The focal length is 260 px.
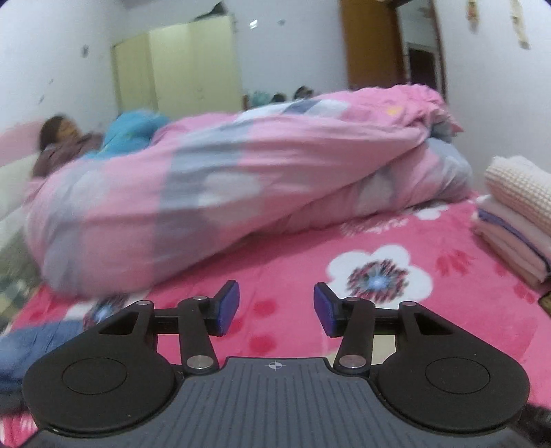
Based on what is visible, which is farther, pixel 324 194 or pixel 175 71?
pixel 175 71

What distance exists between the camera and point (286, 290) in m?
0.511

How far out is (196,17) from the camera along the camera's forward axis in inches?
64.37

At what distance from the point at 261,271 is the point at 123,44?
2.254 meters

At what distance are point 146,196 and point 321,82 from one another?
2.314m

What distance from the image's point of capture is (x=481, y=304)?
0.368m

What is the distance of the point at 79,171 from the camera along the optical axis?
48.3 centimetres

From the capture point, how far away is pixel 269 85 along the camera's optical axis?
86.28 inches

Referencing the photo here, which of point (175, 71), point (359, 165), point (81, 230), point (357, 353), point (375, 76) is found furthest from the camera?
point (375, 76)

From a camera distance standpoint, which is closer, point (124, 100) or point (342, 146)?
point (342, 146)

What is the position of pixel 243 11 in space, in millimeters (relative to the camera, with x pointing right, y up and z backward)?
(-310, 2062, -1817)

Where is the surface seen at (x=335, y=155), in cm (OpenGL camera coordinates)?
(12.7, 15.4, -52.9)

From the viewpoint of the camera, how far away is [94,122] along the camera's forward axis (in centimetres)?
138.0

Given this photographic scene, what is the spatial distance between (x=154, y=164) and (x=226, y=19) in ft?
6.205

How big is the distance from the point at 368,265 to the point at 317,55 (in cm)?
233.5

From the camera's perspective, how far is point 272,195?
52.4 centimetres

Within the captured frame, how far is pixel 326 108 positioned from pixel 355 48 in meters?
1.969

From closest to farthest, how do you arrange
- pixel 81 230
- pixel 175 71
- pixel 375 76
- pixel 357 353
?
pixel 357 353 < pixel 81 230 < pixel 175 71 < pixel 375 76

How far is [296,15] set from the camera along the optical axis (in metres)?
1.878

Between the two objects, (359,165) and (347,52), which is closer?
(359,165)

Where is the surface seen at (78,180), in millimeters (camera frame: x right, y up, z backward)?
(-462, 109, -467)

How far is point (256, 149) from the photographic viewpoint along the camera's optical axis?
0.496m

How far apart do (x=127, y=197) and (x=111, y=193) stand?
0.045m
